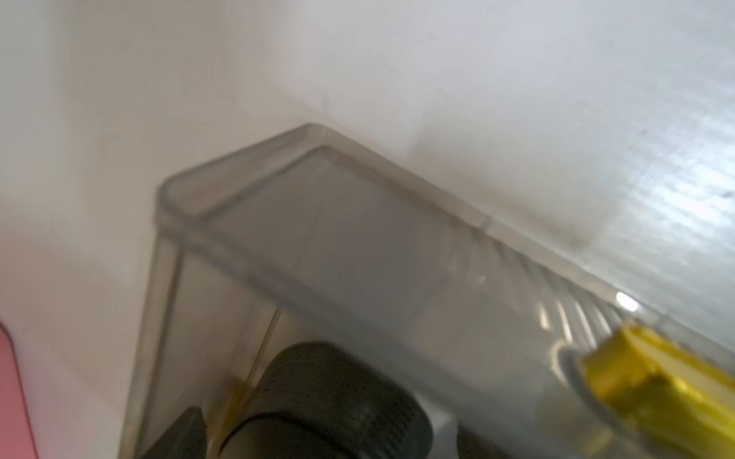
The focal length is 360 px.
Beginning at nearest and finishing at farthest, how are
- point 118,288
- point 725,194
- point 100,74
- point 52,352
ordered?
point 725,194
point 100,74
point 118,288
point 52,352

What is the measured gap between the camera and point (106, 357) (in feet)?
0.642

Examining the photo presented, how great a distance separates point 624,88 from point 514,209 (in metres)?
0.035

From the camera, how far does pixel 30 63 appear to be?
12.6cm

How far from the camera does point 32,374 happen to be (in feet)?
0.759

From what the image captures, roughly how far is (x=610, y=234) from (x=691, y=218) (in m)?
0.017

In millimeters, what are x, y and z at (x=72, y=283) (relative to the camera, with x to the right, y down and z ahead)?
(-162, 28, 176)

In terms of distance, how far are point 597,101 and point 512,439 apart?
0.076 m

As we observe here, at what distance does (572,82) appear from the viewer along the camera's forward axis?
0.300ft

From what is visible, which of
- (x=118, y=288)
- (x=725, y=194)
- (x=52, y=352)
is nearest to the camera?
(x=725, y=194)

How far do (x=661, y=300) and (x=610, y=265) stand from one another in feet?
0.054

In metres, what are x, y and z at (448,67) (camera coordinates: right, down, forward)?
(0.020, -0.040, 0.096)

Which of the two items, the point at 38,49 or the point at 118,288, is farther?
the point at 118,288

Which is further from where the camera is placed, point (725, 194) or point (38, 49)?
point (38, 49)

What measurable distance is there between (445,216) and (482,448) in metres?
0.058

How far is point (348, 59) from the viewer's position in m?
0.100

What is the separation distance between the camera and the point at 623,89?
90 mm

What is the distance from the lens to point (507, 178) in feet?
0.342

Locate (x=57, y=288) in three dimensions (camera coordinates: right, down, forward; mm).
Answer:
(-177, 32, 182)

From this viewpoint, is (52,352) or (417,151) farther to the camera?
(52,352)

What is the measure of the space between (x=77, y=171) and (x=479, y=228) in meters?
0.166

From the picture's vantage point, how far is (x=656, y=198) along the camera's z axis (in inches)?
3.89

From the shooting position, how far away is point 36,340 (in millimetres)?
210
